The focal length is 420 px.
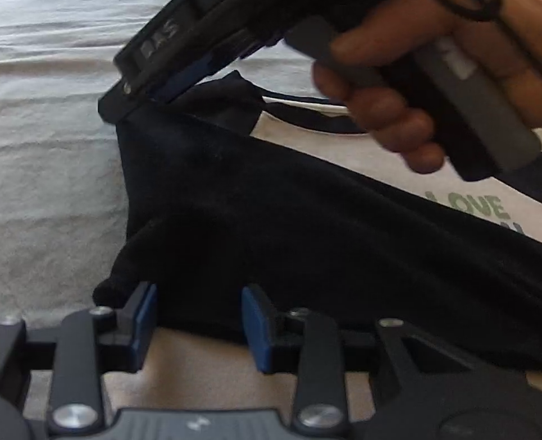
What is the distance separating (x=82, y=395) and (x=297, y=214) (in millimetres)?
160

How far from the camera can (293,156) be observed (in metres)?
0.248

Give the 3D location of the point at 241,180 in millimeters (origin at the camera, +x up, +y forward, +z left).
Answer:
(20, 219, 15)

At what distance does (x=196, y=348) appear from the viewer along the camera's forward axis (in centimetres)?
15.1

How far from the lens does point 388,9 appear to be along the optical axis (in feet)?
0.447

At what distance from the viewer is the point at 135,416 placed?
61 millimetres

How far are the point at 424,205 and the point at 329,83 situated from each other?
112 millimetres

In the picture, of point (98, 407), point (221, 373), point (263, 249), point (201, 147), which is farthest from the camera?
point (201, 147)

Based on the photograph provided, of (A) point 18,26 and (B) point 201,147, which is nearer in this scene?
(B) point 201,147

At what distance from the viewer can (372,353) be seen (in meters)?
0.096

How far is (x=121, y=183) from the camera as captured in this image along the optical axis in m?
0.210

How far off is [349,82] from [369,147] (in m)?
0.130

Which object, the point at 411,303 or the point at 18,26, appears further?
the point at 18,26

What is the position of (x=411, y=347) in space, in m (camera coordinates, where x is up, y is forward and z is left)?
(-0.030, 0.092, -0.034)

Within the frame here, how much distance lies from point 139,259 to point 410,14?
0.139 m

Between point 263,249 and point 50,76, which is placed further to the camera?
point 50,76

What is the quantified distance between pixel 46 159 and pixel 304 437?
208mm

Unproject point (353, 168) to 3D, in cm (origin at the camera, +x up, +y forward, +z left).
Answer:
(3.3, 27.4, -5.5)

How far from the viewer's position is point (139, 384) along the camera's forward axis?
0.433ft

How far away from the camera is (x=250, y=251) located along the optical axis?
18.7cm

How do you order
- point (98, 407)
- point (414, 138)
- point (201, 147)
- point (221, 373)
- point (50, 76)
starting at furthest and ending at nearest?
point (50, 76), point (201, 147), point (414, 138), point (221, 373), point (98, 407)

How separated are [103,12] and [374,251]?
403mm

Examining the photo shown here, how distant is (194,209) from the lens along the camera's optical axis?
7.39 inches
